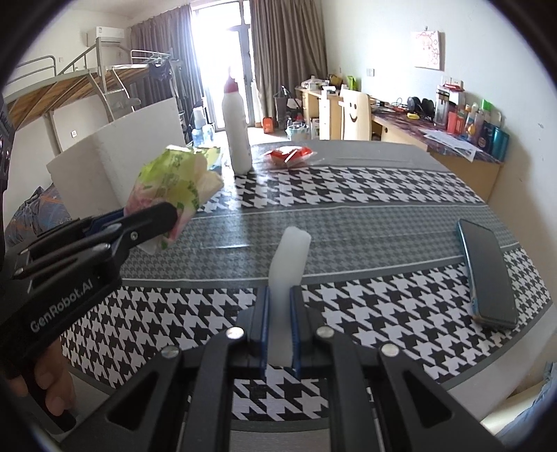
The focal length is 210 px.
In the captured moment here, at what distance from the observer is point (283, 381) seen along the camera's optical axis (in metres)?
0.125

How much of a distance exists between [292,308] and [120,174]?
0.227 m

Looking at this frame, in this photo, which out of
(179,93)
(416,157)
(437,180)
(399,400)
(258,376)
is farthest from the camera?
(179,93)

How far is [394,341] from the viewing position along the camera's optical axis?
0.448ft

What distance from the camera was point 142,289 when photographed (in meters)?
0.190

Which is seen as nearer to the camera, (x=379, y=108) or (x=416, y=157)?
(x=416, y=157)

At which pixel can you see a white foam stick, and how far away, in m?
[291, 256], 0.140 m

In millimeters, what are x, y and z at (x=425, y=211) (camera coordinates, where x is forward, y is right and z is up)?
(256, 213, 37)

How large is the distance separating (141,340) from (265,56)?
3830 millimetres

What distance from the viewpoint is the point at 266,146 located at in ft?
1.522

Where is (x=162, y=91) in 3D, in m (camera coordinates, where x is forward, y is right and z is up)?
(2.654, -2.034, 2.538)

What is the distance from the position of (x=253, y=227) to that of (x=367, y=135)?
941 mm

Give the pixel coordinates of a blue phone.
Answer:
(486, 275)

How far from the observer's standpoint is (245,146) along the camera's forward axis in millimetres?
332

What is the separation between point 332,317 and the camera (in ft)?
0.528

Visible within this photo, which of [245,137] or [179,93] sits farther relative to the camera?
[179,93]

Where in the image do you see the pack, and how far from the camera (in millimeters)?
(172,183), 125 millimeters

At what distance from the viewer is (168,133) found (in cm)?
26.0

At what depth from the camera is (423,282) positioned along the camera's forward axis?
0.565 ft

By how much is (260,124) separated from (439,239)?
375.4 centimetres
